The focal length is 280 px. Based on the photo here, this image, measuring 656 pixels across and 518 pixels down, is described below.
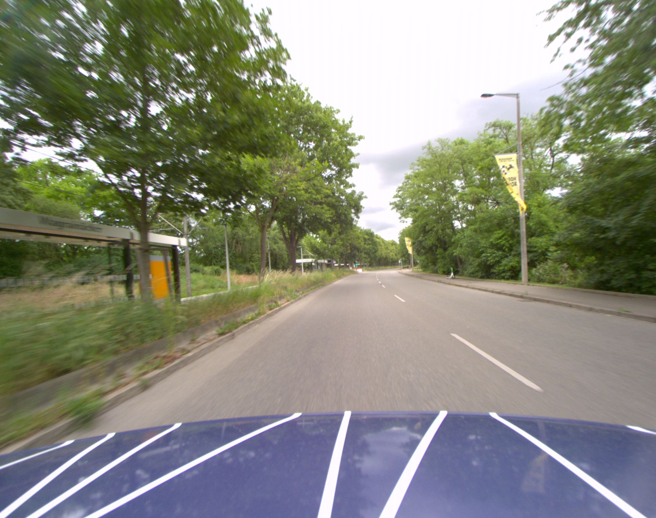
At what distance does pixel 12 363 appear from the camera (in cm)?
322

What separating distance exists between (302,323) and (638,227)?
34.4 feet

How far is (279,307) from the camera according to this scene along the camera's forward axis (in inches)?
453

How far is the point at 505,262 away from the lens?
18.3 meters

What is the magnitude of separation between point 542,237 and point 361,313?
14.9m

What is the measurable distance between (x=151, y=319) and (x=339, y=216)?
60.0 ft

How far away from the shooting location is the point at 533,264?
1757cm

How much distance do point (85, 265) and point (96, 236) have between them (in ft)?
76.5

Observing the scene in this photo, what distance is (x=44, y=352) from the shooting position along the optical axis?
3911 mm

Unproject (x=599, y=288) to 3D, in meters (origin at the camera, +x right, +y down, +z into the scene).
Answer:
(12.04, 1.30, 11.64)

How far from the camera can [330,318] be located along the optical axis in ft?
31.2

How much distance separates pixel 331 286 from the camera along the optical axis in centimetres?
2483

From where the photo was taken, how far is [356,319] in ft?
29.2

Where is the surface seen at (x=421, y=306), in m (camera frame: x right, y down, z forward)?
(3.82, 1.90, 11.12)

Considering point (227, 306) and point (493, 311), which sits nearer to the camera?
point (227, 306)

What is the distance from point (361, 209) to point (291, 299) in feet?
40.9

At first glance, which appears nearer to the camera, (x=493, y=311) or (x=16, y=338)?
(x=16, y=338)

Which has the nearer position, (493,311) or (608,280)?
(493,311)

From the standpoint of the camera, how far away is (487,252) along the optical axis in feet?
65.9

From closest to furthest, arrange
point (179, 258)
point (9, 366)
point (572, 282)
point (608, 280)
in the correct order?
point (9, 366) < point (608, 280) < point (572, 282) < point (179, 258)

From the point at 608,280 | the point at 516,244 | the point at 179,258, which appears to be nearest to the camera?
the point at 608,280

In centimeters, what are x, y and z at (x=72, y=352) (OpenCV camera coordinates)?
(-328, 122, 387)

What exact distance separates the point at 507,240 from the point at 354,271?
47.5 meters
